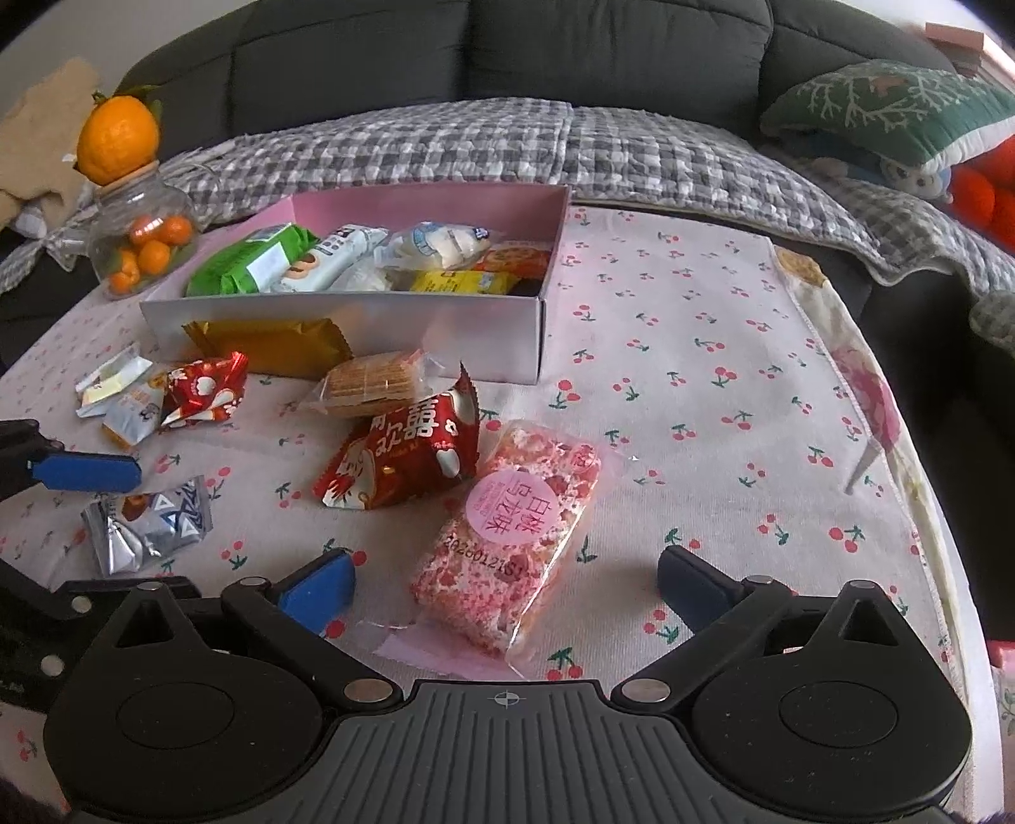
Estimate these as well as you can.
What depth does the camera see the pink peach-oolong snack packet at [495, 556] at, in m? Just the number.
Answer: 0.129
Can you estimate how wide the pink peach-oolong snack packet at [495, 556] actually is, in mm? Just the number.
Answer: 32
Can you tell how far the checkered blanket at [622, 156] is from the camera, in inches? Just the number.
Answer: 14.9
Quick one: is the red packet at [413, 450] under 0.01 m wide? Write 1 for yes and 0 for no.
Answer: 0
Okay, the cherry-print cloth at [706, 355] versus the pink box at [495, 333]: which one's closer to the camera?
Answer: pink box
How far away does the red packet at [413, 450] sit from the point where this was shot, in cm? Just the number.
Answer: 15.3
